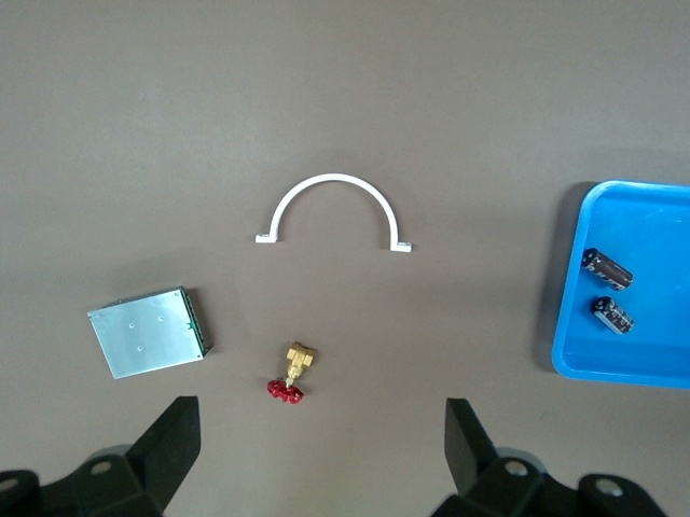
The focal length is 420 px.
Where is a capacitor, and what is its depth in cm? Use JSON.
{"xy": [595, 261], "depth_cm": 52.5}
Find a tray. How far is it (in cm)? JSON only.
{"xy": [636, 223], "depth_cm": 54.1}
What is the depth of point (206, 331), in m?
0.58
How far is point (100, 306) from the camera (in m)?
0.58
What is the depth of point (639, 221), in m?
0.54
